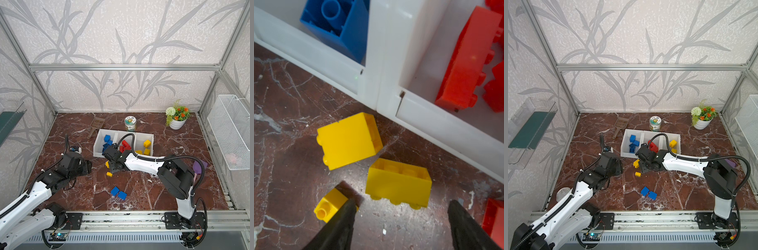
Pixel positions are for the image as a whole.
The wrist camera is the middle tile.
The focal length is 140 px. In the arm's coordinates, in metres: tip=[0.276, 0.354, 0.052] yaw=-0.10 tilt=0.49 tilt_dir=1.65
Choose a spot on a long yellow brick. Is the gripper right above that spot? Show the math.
Long yellow brick: pixel (397, 183)
Going straight down, the gripper lands at: (399, 197)
Gap right in the image ≈ -0.002 m
Gap up in the image ≈ 0.010 m
Image right, in the arm's axes = (cos(yaw), sin(yaw)) = (cos(-0.10), sin(-0.10)) = (0.995, -0.100)
Image up, in the arm's axes = (-sin(yaw), cos(yaw)) = (0.100, 0.995)
Move = gap right × image right + gap up × image up = -0.002 × (0.995, -0.100) + 0.010 × (0.100, 0.995) = (-0.001, 0.010) m
Goal = tip + move = (0.276, 0.354) + (-0.001, 0.010) = (0.275, 0.364) m
Length of the move = √((-0.001)² + 0.010²) = 0.010 m
Lined up (within 0.02 m)? 0.010 < 0.02, so yes
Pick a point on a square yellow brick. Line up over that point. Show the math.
Square yellow brick: pixel (347, 140)
Going straight down, the gripper lands at: (399, 197)
Gap right in the image ≈ -0.039 m
Gap up in the image ≈ 0.039 m
Image right, in the arm's axes = (cos(yaw), sin(yaw)) = (cos(-0.10), sin(-0.10)) = (0.995, -0.100)
Image up, in the arm's axes = (-sin(yaw), cos(yaw)) = (0.100, 0.995)
Move = gap right × image right + gap up × image up = -0.039 × (0.995, -0.100) + 0.039 × (0.100, 0.995) = (-0.035, 0.043) m
Goal = tip + move = (0.276, 0.354) + (-0.035, 0.043) = (0.241, 0.397) m
Length of the move = √((-0.035)² + 0.043²) = 0.055 m
Lined up already (within 0.02 m)? 0.055 ≥ 0.02, so no
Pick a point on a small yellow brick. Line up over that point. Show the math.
Small yellow brick: pixel (330, 205)
Going straight down, the gripper lands at: (399, 197)
Gap right in the image ≈ -0.062 m
Gap up in the image ≈ -0.014 m
Image right, in the arm's axes = (cos(yaw), sin(yaw)) = (cos(-0.10), sin(-0.10)) = (0.995, -0.100)
Image up, in the arm's axes = (-sin(yaw), cos(yaw)) = (0.100, 0.995)
Move = gap right × image right + gap up × image up = -0.062 × (0.995, -0.100) + (-0.014) × (0.100, 0.995) = (-0.063, -0.008) m
Goal = tip + move = (0.276, 0.354) + (-0.063, -0.008) = (0.213, 0.346) m
Length of the move = √((-0.063)² + (-0.008)²) = 0.064 m
Lined up already (within 0.02 m)? 0.064 ≥ 0.02, so no
